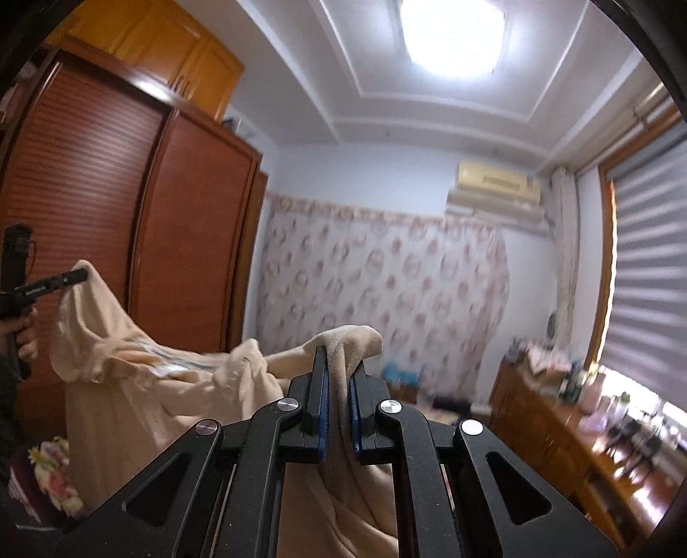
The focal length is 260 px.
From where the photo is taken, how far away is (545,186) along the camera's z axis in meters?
1.708

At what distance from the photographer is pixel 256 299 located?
2531 mm

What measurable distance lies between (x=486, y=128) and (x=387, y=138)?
2.983 feet

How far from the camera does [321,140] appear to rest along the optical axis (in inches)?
89.53

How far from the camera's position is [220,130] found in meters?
1.096

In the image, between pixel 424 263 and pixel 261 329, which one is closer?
pixel 424 263

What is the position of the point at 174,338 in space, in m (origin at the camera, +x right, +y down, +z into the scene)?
(-0.807, 0.268, 1.133)

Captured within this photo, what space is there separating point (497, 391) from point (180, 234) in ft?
8.291

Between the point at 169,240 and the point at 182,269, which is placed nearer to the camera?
the point at 169,240

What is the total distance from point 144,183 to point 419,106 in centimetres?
179.1

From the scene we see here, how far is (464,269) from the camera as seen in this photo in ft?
6.599

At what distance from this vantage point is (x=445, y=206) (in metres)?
2.057

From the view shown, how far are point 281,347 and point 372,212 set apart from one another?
1.501 meters

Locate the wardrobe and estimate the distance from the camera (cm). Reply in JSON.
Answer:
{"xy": [129, 206], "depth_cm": 79.3}

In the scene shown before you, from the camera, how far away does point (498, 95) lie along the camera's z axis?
1116 millimetres

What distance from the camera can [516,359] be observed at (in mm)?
1705

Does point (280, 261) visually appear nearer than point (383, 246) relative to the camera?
No

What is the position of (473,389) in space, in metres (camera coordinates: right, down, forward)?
(1.194, 0.910, 1.955)
